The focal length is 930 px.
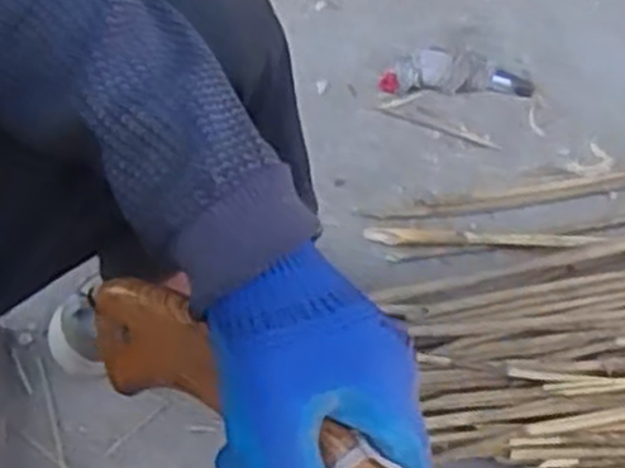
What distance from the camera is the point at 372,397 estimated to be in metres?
0.352

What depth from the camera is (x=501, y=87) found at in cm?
101.4

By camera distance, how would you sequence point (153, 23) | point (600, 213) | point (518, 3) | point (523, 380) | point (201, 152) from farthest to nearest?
point (518, 3)
point (600, 213)
point (523, 380)
point (153, 23)
point (201, 152)

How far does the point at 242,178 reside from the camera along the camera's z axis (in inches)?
14.11

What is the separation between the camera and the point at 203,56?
0.386 m

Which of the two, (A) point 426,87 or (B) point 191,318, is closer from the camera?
(B) point 191,318

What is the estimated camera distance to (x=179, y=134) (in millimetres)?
358

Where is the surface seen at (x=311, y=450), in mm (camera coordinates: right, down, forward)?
(0, 81, 352)

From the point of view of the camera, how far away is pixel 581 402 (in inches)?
32.56

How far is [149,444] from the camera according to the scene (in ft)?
2.893

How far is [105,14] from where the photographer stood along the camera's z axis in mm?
375

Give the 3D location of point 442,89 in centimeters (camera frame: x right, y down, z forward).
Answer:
(14.2, -15.8, 101.0)

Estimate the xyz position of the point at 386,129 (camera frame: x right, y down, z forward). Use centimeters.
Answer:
(8.0, -11.3, 99.8)

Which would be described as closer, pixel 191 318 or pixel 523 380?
pixel 191 318

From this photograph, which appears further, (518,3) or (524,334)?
(518,3)

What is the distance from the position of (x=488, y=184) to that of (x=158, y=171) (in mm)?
661

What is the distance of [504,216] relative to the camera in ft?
3.153

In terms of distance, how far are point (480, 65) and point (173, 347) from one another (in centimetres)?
68.9

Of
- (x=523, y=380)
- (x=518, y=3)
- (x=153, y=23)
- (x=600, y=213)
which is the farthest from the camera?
(x=518, y=3)

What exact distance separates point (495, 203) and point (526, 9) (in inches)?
9.92

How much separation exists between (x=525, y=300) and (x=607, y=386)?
0.337 feet

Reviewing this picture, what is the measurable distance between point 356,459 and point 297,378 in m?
0.042

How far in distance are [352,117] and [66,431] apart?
433 millimetres
